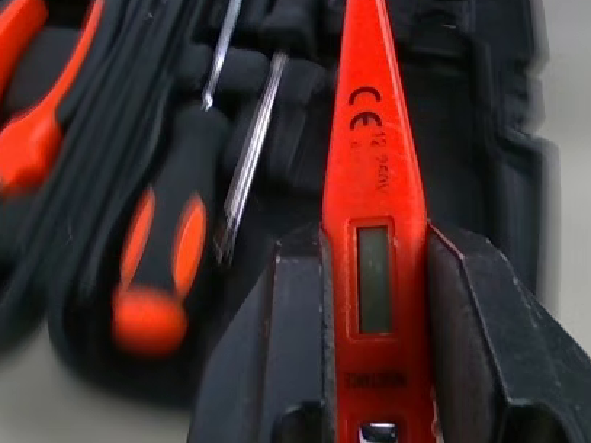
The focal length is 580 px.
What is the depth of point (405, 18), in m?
0.230
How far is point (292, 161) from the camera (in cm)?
19.6
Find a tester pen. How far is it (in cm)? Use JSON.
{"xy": [363, 196], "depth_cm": 9.6}
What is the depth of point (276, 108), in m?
0.207
